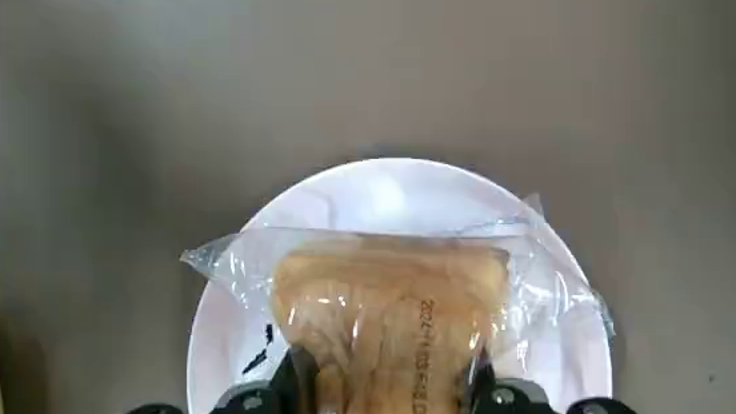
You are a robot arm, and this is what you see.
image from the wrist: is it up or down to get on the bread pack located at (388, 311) Up from the camera's view.
